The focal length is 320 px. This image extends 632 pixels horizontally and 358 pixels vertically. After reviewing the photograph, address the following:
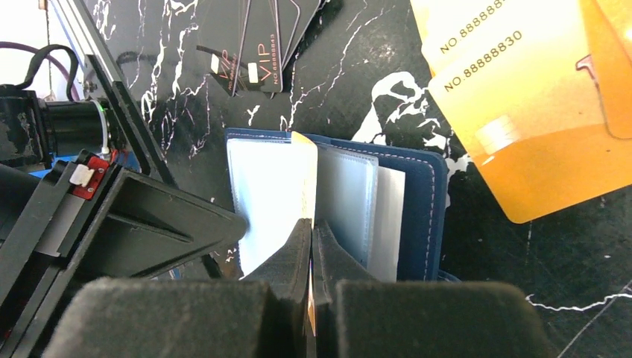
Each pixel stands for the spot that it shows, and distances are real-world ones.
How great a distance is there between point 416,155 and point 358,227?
1.44 inches

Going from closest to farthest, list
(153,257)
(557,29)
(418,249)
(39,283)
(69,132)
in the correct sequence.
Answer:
1. (557,29)
2. (418,249)
3. (39,283)
4. (153,257)
5. (69,132)

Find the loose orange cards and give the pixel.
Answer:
(522, 112)

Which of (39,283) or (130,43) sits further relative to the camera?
(130,43)

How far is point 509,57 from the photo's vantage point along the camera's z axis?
0.09 metres

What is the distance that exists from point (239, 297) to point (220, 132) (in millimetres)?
212

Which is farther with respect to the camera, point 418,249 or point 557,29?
point 418,249

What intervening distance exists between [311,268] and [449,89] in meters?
0.07

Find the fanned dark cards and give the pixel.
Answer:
(253,52)

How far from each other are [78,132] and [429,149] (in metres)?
0.38

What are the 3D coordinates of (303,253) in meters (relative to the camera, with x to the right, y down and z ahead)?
(-0.004, 0.022, 0.099)

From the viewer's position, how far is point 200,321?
0.101ft

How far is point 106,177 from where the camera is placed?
15.6cm

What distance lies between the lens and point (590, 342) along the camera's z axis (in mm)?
102

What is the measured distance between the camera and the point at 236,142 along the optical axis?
20.1 cm

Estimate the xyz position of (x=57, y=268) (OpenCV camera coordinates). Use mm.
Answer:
(-117, 39, 145)

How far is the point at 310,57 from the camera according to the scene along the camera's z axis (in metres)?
0.16

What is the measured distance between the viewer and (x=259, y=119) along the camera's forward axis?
7.72 inches

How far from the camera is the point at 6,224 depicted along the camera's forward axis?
0.14 metres
